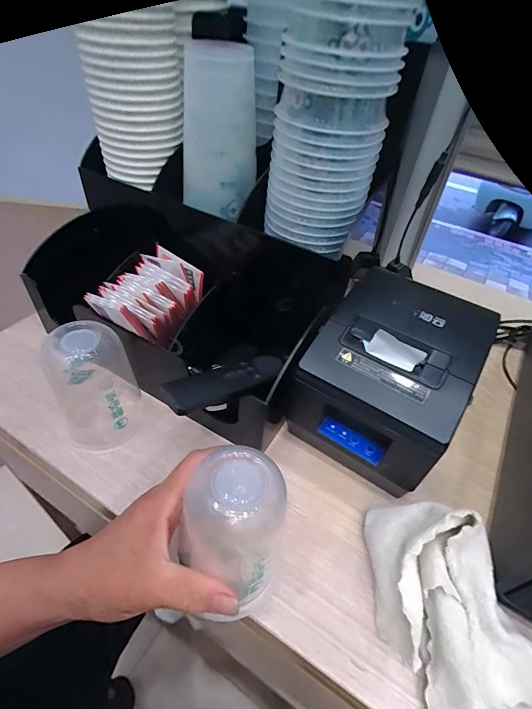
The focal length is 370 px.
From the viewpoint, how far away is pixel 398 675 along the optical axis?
253 millimetres

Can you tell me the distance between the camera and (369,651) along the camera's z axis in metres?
0.261

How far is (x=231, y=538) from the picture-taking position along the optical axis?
221 mm

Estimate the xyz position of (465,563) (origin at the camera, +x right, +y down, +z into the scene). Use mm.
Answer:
(143, 150, 265)

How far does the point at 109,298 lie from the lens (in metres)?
0.332

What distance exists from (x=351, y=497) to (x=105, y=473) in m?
0.228

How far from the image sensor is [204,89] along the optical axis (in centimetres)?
30.8

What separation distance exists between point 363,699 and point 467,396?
0.217 meters

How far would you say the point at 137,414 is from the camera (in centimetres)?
38.4

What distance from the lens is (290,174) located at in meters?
0.294

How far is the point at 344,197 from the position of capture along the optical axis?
30.0 centimetres

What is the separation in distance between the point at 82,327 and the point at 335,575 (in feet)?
0.963

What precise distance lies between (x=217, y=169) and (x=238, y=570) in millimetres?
326

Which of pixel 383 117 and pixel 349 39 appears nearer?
pixel 349 39

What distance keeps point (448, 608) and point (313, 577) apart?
9.7 cm

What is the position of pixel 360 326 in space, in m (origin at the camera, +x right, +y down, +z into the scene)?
(0.082, -0.024, 0.317)

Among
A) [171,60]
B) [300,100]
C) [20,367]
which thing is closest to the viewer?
[300,100]

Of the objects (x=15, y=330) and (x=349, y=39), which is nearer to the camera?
(x=349, y=39)

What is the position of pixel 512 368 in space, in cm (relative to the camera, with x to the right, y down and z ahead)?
(31.8, 1.8, 47.5)

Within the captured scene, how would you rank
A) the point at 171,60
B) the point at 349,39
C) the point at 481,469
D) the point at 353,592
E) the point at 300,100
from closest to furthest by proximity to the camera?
the point at 349,39, the point at 300,100, the point at 353,592, the point at 171,60, the point at 481,469

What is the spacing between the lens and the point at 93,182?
398mm

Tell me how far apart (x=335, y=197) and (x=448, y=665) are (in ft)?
1.108
